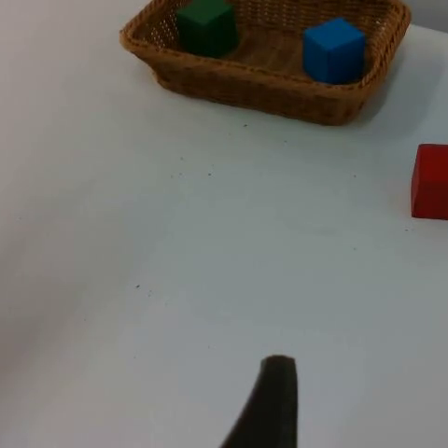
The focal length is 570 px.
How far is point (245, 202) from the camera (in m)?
0.55
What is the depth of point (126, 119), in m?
0.64
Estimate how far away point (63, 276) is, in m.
0.50
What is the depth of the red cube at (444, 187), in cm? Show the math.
Actual span ≈ 6.8 cm
Endpoints: (443, 220), (447, 144)
Span in pixels = √((447 − 443)² + (220 − 144)²) = 76 px
Distance = focal length × actual span ÷ span in pixels = 570 × 6.8 ÷ 76 = 51.0 cm
